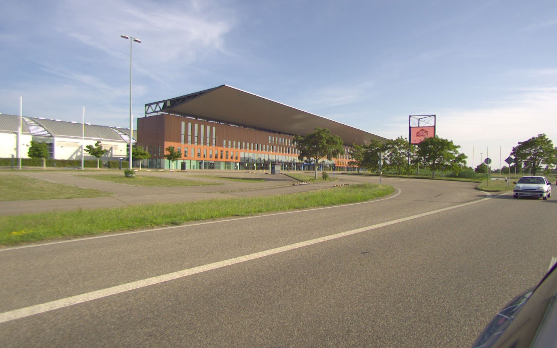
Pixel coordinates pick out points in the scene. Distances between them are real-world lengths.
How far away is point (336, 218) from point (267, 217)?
2.26 metres

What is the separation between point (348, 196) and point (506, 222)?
23.9 feet

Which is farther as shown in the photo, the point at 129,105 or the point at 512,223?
the point at 129,105

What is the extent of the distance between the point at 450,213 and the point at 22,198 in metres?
24.4

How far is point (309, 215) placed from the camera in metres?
10.3

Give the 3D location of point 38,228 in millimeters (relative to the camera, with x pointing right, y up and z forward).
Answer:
(-5462, -1296, 6646)

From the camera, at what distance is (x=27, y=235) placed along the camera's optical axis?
6.41 metres

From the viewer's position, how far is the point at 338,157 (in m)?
50.8

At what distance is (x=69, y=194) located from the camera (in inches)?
848

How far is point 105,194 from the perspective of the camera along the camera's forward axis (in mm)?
22263

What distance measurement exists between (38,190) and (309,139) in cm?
3645

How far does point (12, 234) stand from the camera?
6.40 meters

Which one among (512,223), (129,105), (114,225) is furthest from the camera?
(129,105)

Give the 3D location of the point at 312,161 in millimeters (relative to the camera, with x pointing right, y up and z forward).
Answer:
(6821, 1659, 52920)

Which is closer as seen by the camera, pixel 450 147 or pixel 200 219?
pixel 200 219

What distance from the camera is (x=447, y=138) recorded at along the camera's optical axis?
200 ft

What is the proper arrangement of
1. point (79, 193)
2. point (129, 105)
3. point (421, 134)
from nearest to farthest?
point (79, 193)
point (129, 105)
point (421, 134)

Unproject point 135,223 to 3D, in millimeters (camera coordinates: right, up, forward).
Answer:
(-3839, -1407, 7961)

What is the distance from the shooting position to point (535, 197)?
58.0 feet

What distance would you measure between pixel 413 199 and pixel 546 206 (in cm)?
558

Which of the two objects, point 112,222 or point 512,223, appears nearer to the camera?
point 112,222

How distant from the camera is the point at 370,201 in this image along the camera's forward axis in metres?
15.3

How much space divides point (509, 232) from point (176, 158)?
78208 millimetres
